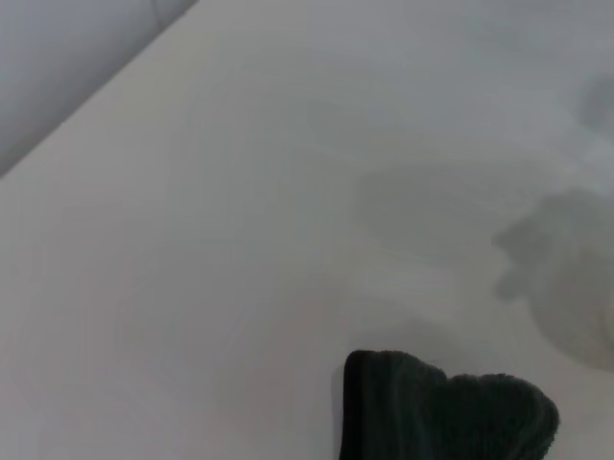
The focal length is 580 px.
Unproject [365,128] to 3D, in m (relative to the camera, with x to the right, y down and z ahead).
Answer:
(0.036, -0.058, 0.326)

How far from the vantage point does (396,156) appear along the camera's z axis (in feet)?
1.024

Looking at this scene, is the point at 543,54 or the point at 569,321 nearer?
the point at 569,321

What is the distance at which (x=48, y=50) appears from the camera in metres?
0.334

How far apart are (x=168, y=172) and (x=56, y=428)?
140mm

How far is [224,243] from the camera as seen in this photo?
0.942ft

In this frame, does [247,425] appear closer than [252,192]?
Yes

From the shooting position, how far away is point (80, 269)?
28.5cm

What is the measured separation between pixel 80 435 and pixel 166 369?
0.041m

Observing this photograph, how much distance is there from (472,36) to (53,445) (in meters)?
0.318

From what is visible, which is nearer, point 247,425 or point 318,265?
point 247,425

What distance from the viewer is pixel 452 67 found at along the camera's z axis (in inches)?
13.76

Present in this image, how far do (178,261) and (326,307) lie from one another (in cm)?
7.6

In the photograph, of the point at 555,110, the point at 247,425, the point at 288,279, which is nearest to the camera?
the point at 247,425

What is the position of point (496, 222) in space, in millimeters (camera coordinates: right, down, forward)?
(94, -5, 282)

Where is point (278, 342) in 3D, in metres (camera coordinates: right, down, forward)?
(-0.010, 0.048, 0.254)

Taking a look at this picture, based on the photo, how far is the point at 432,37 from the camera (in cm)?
36.7

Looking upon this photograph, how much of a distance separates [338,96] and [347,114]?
16 millimetres

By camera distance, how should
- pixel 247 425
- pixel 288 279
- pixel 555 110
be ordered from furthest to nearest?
pixel 555 110 → pixel 288 279 → pixel 247 425

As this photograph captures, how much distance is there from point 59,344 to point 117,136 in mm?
129

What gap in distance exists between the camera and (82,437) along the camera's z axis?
0.237 m

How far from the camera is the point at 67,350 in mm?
260

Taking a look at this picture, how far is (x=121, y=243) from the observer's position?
29.2 centimetres
